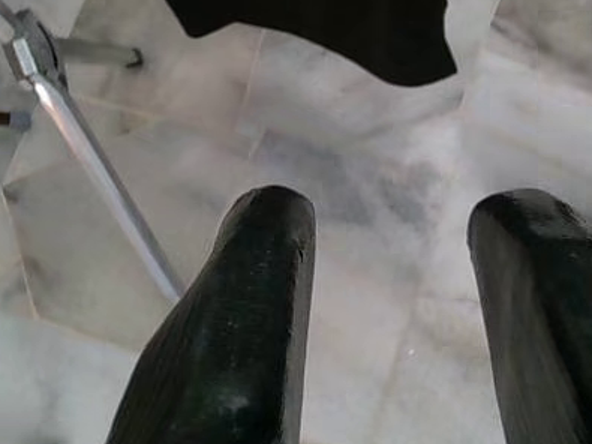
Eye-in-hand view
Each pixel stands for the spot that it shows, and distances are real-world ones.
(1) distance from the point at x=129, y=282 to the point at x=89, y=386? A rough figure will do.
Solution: 12 cm
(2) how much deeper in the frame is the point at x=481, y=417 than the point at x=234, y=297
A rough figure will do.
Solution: 57 cm
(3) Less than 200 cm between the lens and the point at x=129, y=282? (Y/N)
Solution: Y
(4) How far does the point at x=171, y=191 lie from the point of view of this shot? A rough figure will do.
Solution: 79 cm
